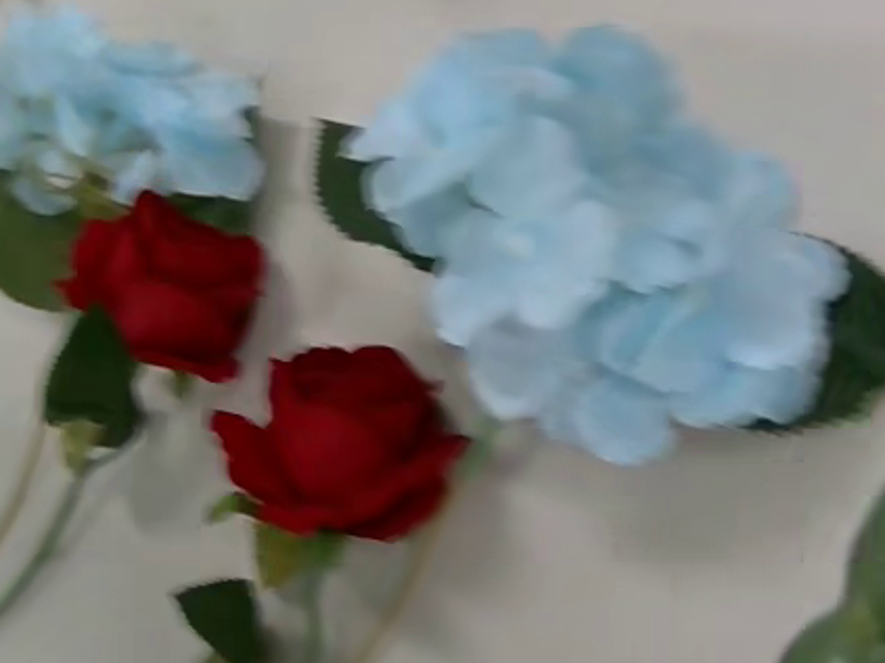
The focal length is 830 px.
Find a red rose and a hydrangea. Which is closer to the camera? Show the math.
Red rose: pixel (168, 287), depth ≈ 35.4 cm
Hydrangea: pixel (580, 245), depth ≈ 20.1 cm
Comparison: 20.1 < 35.4
Closer to the camera: hydrangea
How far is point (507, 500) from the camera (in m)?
0.306
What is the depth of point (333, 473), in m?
0.276
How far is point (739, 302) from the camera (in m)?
0.216
